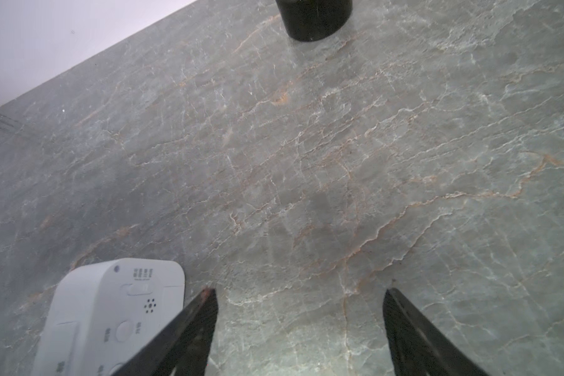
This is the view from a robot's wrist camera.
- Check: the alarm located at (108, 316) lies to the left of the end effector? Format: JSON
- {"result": true}
